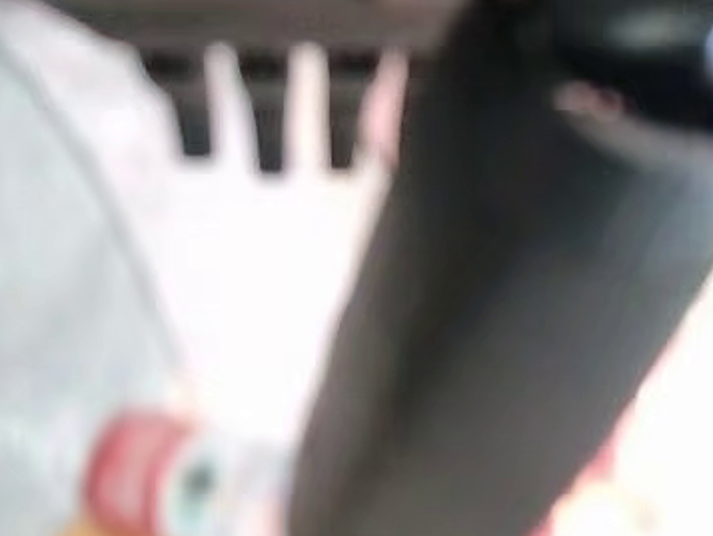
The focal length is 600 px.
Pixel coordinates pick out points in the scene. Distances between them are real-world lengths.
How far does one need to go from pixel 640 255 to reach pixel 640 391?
0.020 m

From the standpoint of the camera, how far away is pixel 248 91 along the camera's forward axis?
152 mm

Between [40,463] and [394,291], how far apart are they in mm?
303

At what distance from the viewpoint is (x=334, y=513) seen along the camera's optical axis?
0.275ft

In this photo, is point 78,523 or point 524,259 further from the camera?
point 78,523

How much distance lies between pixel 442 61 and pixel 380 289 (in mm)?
24

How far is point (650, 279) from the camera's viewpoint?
5.2 cm

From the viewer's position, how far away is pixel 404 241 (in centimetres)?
6.1

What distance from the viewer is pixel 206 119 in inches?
6.01

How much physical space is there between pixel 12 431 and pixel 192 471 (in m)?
0.086

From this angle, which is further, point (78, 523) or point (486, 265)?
point (78, 523)

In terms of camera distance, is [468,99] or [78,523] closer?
[468,99]

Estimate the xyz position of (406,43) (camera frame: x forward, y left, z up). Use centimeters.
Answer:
(6.9, -0.6, 2.6)

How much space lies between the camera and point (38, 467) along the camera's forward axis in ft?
0.990

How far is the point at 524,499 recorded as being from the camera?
0.241 ft

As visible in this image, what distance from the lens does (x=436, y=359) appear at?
6.2 centimetres

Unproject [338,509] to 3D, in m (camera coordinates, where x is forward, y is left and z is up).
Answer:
(0.083, 0.003, -0.032)

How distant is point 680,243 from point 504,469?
0.104ft

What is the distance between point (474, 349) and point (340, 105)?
0.094 m

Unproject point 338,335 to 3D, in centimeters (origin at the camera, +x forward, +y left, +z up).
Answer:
(7.6, 0.2, -0.8)

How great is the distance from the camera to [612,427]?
6.7 centimetres
